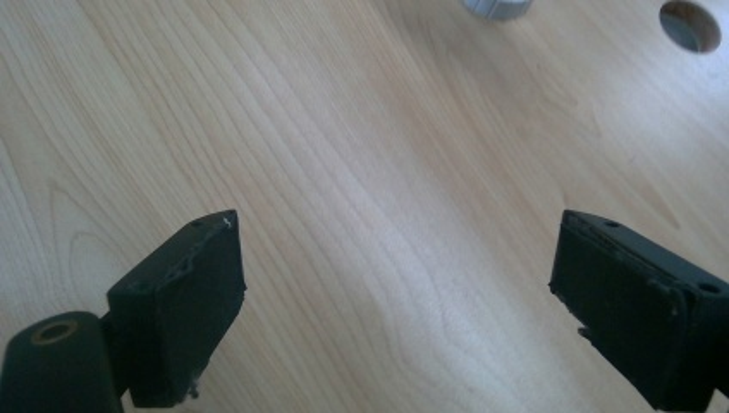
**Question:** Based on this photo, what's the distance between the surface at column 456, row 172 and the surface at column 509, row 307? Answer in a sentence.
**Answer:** My estimate is 8.0cm.

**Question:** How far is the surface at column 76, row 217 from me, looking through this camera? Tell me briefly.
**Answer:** Roughly 18.5cm.

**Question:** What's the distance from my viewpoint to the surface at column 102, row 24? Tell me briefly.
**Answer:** Close to 21.5cm.

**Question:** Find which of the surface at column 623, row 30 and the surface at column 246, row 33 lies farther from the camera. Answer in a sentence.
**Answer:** The surface at column 623, row 30 is more distant.

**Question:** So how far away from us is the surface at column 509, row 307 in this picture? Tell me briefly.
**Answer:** Roughly 20.1cm from the viewpoint.

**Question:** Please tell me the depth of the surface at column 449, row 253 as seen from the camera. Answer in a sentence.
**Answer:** It's roughly 20.4cm from the lens.

